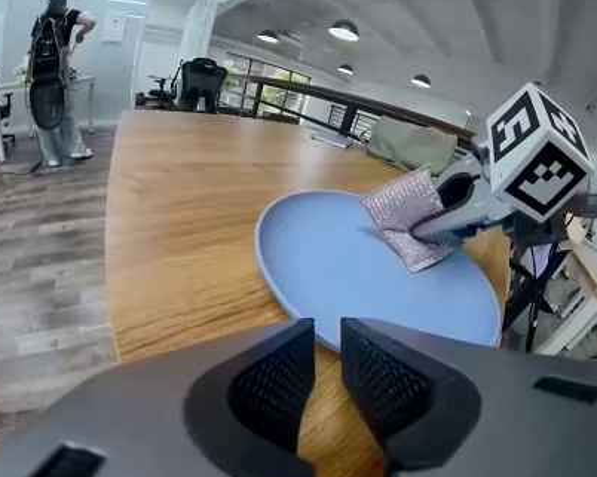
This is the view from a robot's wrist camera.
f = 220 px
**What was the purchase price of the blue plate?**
The price of the plate cannot be determined from the photo.

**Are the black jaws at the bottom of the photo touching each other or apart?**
The black jaws are apart, with a narrow gap between them.

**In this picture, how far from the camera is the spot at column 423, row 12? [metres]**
2.74 m.

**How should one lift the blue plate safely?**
Grip it firmly by the rim and keep it level.

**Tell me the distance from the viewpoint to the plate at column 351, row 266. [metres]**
0.23 m.

